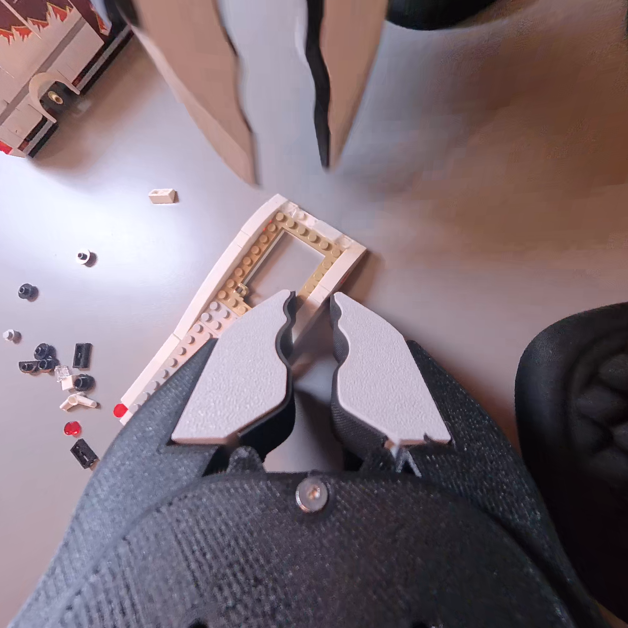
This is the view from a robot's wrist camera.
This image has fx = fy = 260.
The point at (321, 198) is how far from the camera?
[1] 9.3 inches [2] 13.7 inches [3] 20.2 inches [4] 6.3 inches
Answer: 4
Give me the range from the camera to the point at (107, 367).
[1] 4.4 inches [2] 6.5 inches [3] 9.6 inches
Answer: 2
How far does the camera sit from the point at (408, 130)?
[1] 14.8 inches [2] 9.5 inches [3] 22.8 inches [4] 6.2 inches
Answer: 4
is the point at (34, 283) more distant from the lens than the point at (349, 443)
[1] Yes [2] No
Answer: 1
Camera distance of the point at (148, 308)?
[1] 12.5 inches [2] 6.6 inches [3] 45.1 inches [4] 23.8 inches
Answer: 2
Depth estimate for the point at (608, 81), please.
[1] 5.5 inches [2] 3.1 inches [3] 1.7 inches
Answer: 1
